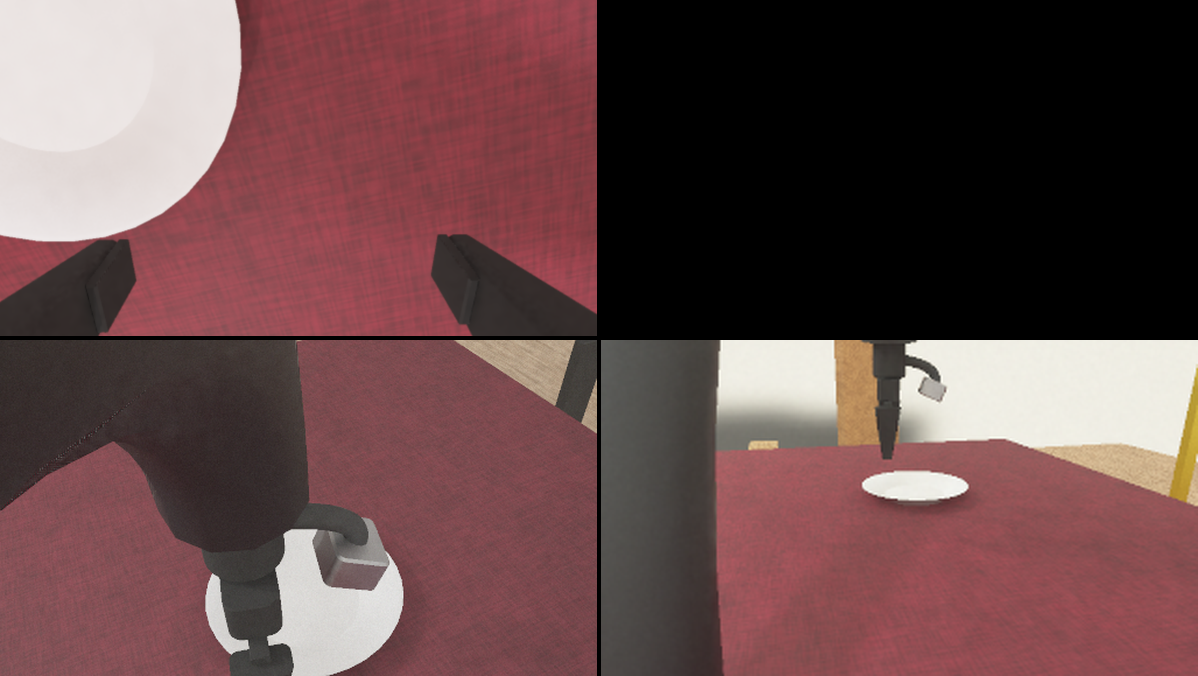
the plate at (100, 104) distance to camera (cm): 17
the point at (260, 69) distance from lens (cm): 17
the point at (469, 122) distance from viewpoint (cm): 18
